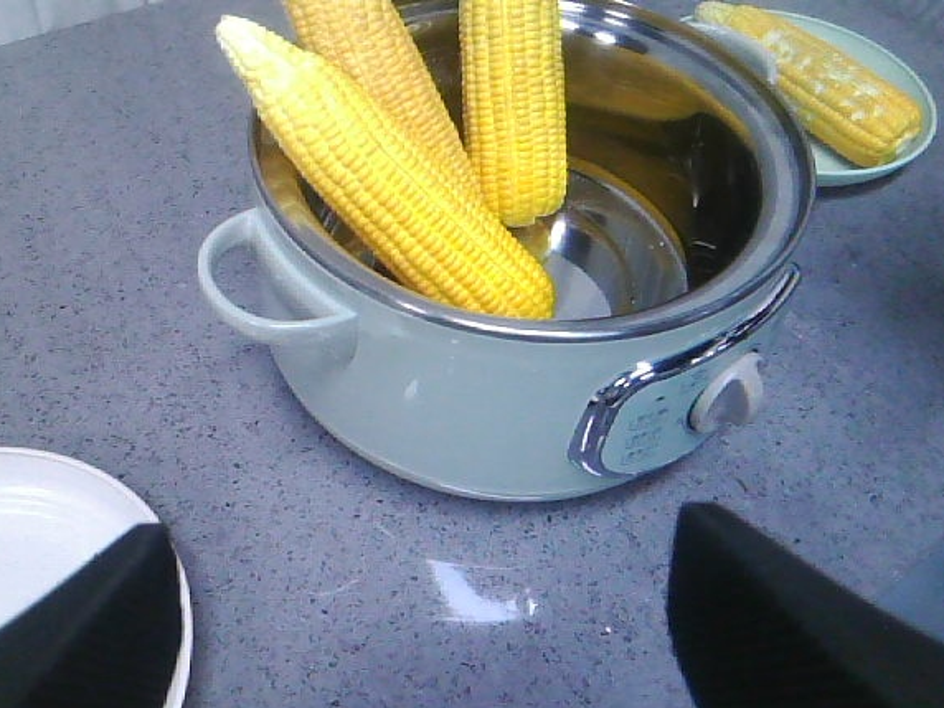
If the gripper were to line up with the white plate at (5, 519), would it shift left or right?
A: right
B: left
B
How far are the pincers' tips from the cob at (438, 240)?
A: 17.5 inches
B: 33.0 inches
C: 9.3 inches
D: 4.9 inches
C
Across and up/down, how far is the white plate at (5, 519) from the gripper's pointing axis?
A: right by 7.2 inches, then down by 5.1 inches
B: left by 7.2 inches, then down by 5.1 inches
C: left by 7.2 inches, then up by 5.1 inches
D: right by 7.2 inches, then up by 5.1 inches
B
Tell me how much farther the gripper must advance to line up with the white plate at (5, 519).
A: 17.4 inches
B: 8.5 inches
B
